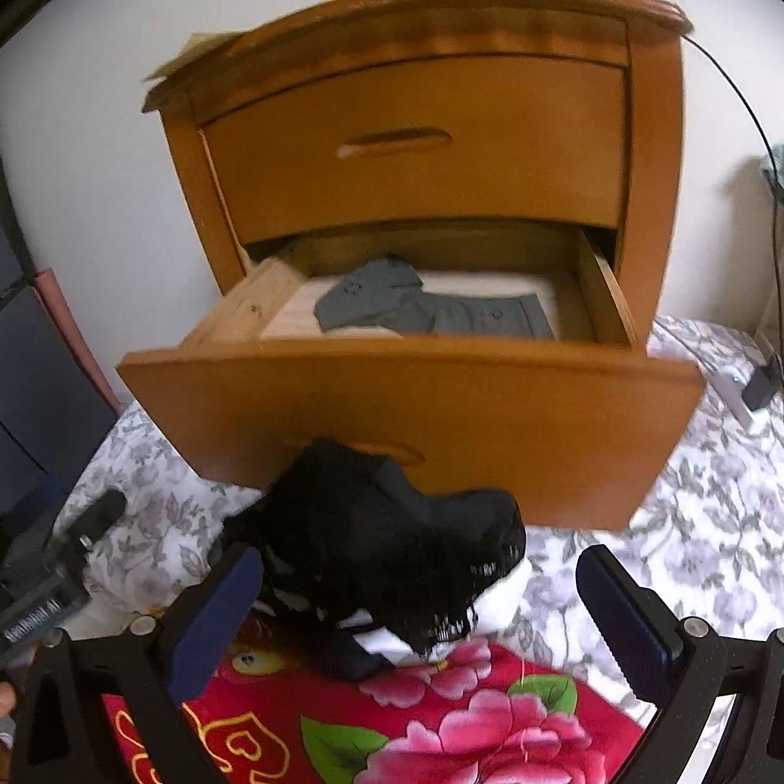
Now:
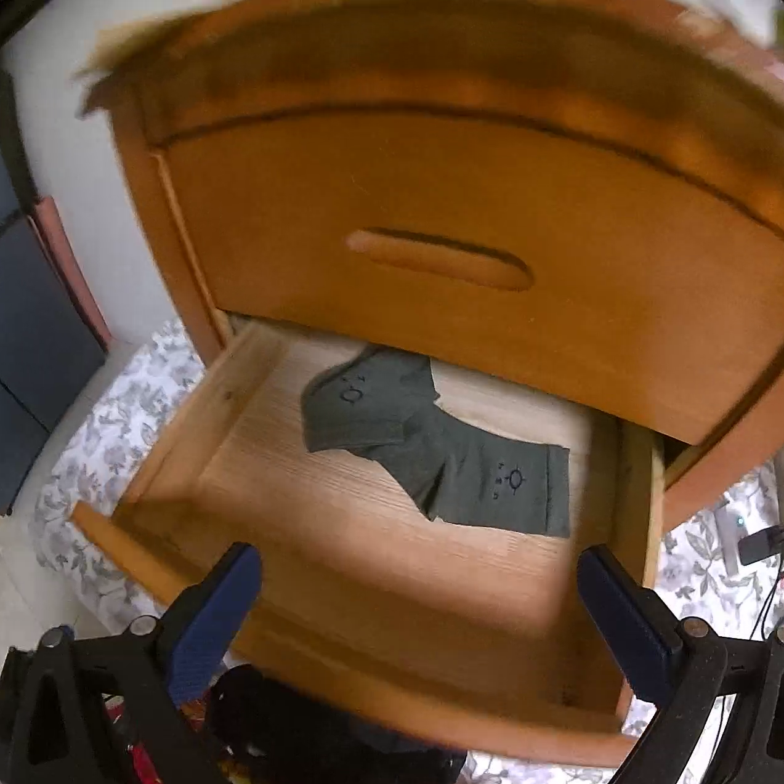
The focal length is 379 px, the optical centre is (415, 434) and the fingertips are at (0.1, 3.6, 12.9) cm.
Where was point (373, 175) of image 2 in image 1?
[346, 108]
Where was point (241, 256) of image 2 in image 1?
[263, 189]
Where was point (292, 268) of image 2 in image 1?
[300, 184]
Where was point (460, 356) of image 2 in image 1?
[420, 206]
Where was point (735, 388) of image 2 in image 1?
[611, 164]
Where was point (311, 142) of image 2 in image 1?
[309, 99]
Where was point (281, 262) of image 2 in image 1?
[293, 182]
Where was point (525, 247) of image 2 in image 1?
[439, 121]
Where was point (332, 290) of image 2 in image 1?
[329, 190]
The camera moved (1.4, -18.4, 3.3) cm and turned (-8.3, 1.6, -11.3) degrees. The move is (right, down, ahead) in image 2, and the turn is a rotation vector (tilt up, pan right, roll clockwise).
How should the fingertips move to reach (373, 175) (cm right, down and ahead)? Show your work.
In image 1: (346, 108)
Lens distortion: too large to triangulate
Depth by eye: about 14.5 cm
Right of the camera: about -2.0 cm
Down from the camera: about -12.0 cm
From the fingertips = (right, down, depth) - fingertips = (-2.0, -12.0, 14.5) - (0.1, 3.6, 12.9) = (-2.1, -15.6, 1.6) cm
If I closed now, would that point be between the fingertips? no
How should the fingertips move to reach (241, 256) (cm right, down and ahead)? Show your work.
In image 1: (263, 189)
Lens distortion: too large to triangulate
Depth by eye: about 21.3 cm
Right of the camera: about -11.6 cm
Down from the camera: about -11.9 cm
From the fingertips = (right, down, depth) - fingertips = (-11.6, -11.9, 21.3) - (0.1, 3.6, 12.9) = (-11.7, -15.5, 8.4) cm
If I closed now, would that point be between the fingertips? no
